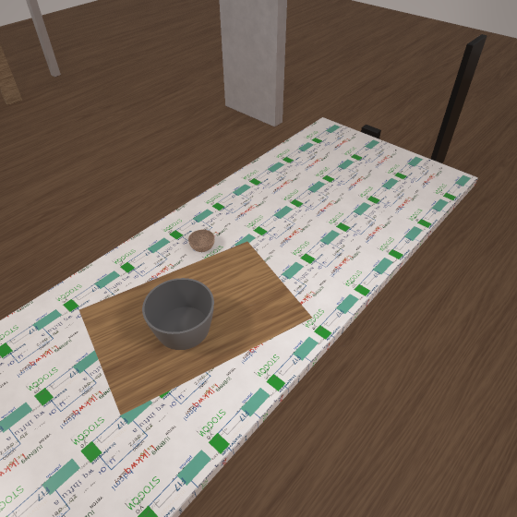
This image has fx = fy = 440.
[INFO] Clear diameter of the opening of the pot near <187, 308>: 14 centimeters
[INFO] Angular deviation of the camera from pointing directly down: 45°
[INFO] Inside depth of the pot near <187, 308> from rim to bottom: 8 centimeters
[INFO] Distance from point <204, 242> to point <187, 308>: 22 centimeters
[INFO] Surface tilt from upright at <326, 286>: 90°
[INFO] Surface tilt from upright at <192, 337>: 11°
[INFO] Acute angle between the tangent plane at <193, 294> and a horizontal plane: 78°
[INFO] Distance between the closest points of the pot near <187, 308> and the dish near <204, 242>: 16 centimeters
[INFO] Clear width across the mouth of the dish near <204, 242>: 6 centimeters
